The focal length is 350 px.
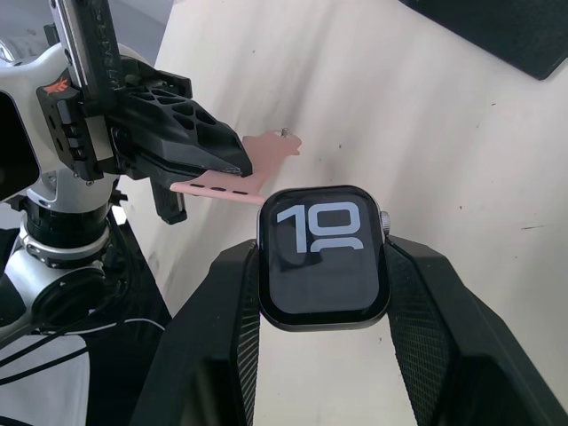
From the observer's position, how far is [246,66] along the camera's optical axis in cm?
36.4

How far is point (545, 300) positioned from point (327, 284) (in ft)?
0.296

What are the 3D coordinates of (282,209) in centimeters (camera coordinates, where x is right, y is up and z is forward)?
(0.0, 0.0, 10.0)

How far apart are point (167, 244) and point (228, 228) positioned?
0.139m

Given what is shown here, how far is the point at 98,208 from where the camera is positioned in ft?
0.929

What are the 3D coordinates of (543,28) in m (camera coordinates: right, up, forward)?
(0.107, 0.075, 0.145)

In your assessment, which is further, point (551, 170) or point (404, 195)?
point (404, 195)

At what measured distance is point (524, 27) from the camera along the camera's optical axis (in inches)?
5.95

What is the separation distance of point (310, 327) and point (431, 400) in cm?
3.2

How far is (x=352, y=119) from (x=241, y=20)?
25.5 centimetres

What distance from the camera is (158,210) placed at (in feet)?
0.629

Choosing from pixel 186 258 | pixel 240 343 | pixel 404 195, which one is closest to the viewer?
pixel 240 343

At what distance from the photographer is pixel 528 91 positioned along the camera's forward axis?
14.6 cm

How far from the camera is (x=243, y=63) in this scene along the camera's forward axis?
0.371 meters

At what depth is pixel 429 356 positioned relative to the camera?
66 millimetres

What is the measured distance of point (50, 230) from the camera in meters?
0.277

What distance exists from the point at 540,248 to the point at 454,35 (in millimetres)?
115

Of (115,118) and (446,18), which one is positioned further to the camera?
(446,18)

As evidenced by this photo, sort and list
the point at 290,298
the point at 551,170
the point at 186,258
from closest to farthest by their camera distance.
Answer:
1. the point at 290,298
2. the point at 551,170
3. the point at 186,258

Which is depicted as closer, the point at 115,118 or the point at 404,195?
the point at 115,118

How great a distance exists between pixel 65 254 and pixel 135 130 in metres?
0.211

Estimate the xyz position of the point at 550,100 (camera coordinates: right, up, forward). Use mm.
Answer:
(106, 43, 139)

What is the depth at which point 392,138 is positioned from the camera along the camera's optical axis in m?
0.195
